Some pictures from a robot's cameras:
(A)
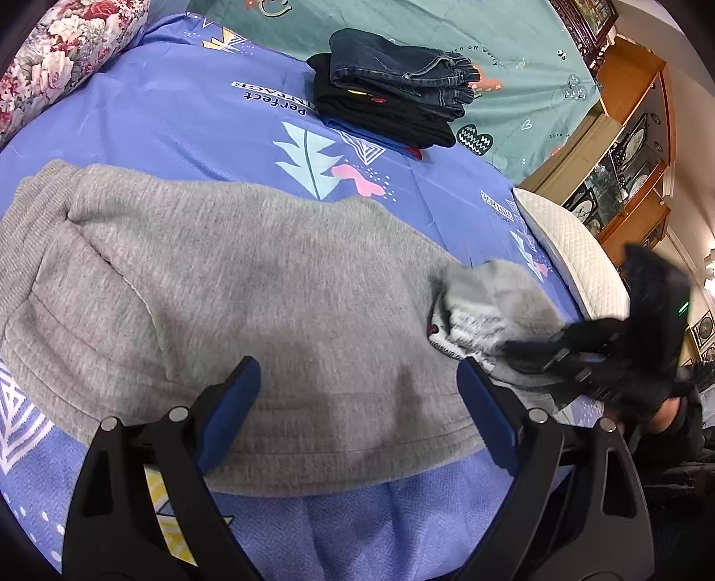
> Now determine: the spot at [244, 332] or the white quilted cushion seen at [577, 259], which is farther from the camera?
The white quilted cushion seen at [577, 259]
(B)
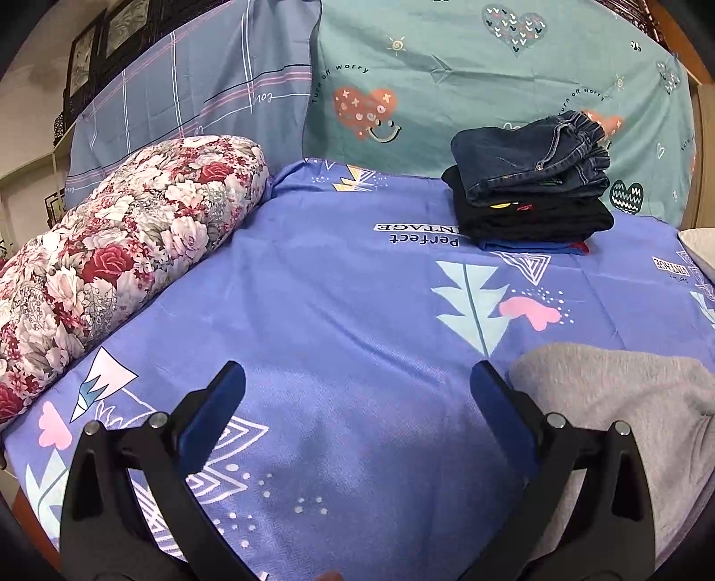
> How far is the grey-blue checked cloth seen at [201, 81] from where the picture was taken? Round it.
0.52 m
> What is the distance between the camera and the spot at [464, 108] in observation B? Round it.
0.48 m
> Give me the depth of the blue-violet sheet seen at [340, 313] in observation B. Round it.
0.30 m
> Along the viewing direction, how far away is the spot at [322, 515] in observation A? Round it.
0.09 m
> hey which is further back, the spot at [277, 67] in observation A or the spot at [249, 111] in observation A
The spot at [277, 67] in observation A
